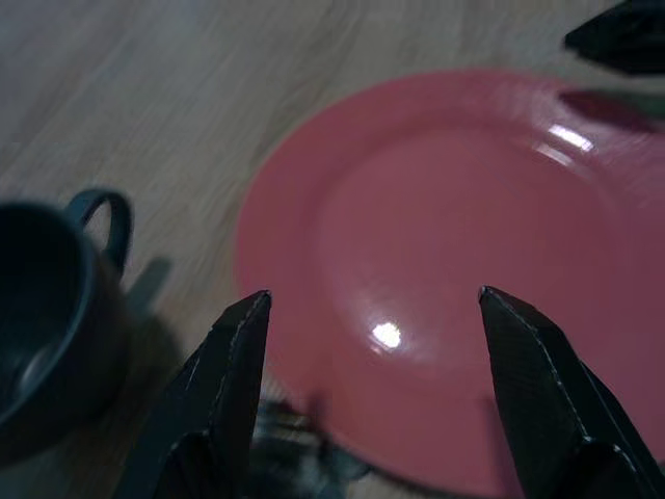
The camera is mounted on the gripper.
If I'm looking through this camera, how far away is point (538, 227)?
about 7.8 inches

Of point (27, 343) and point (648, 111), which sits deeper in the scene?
point (648, 111)

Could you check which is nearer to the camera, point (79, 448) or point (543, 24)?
point (79, 448)

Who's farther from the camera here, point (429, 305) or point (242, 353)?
point (429, 305)

